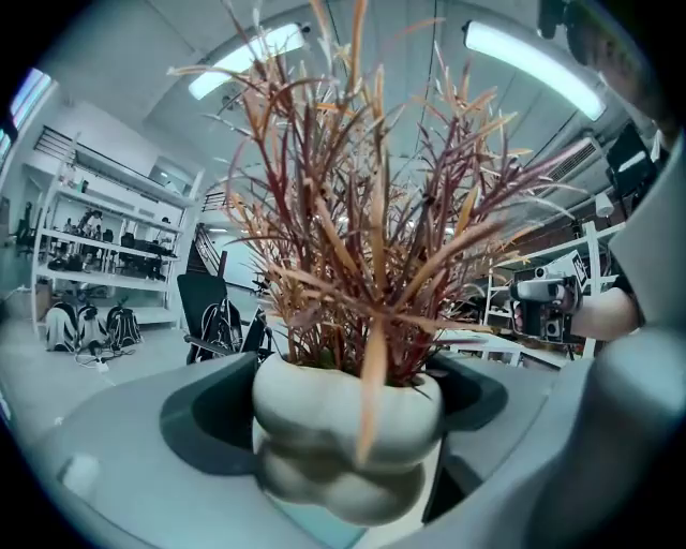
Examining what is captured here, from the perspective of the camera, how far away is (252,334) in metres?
0.845

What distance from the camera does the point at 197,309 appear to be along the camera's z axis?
764 millimetres

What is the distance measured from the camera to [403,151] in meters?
1.707

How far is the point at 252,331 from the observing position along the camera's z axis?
0.844 metres

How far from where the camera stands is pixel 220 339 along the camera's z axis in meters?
0.734

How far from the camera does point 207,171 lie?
2115mm
